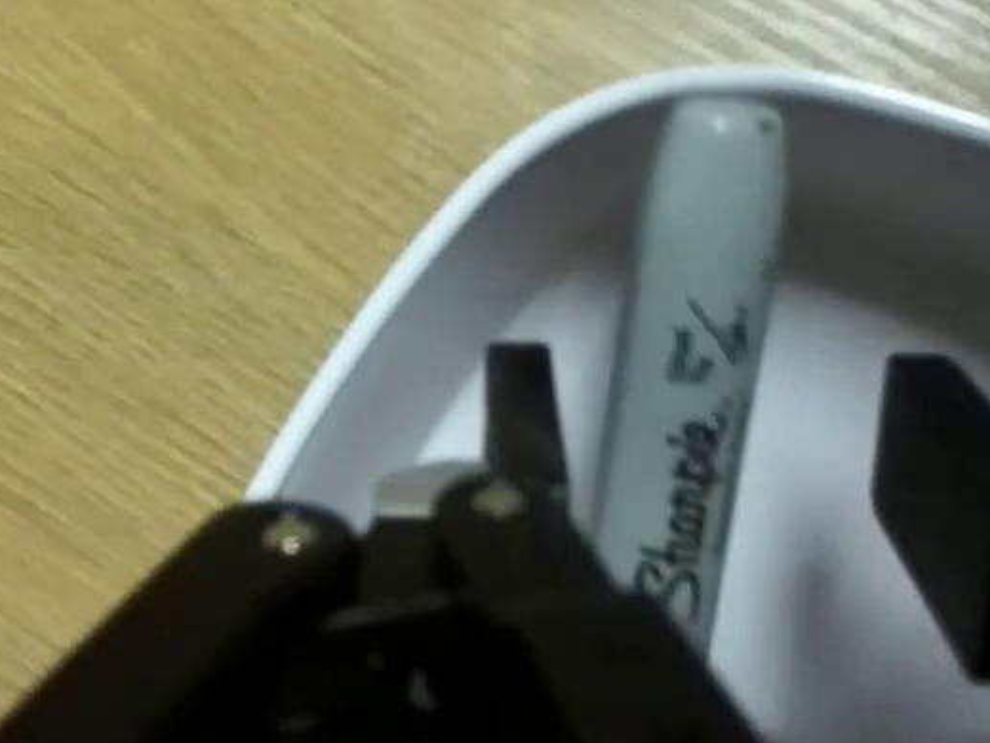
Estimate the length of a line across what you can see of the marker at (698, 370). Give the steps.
Physical span ≈ 1.8 cm
Endpoints: (618, 357), (757, 380)
Span in pixels = √((757 - 618)² + (380 - 357)²) = 141 px
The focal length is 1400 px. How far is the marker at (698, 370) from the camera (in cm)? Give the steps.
Distance from the camera = focal length · physical span / span in pixels = 1400 · 1.8 / 141 = 17.9 cm
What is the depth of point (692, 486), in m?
0.177
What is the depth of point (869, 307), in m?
0.226
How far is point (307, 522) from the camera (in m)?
0.120
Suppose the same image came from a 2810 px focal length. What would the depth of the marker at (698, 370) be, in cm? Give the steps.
Distance from the camera = focal length · physical span / span in pixels = 2810 · 1.8 / 141 = 35.9 cm
